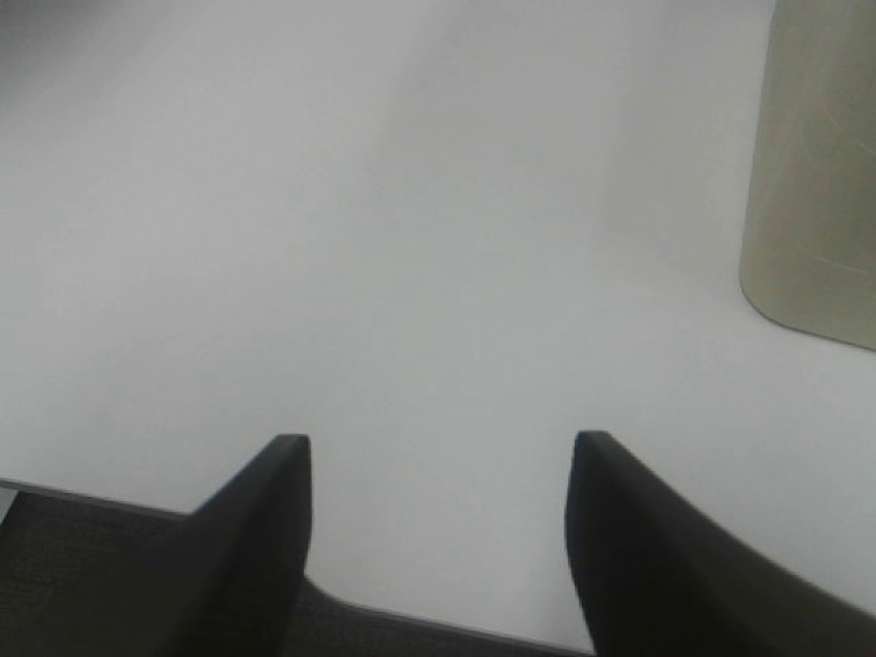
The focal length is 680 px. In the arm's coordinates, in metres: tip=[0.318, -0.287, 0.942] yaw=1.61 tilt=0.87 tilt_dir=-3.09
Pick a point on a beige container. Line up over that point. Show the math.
Beige container: at (813, 164)
Spot straight below the gripper: (431, 605)
Gap right in the picture ~ 0.167 m
Gap up in the picture ~ 0.167 m
Picture right, in the arm's axes = (cos(yaw), sin(yaw)) = (cos(1.61), sin(1.61)) = (-0.039, 0.999)
Picture up, in the arm's axes = (-sin(yaw), cos(yaw)) = (-0.999, -0.039)
Move = gap right * picture right + gap up * picture up = 0.167 * (-0.039, 0.999) + 0.167 * (-0.999, -0.039) = (-0.173, 0.160) m
Goal = tip + move = (0.318, -0.287) + (-0.173, 0.160) = (0.145, -0.127) m
Length of the move = sqrt((-0.173)**2 + 0.160**2) = 0.236 m
Lined up before moving (within 0.02 m)? 0.236 >= 0.02, so no
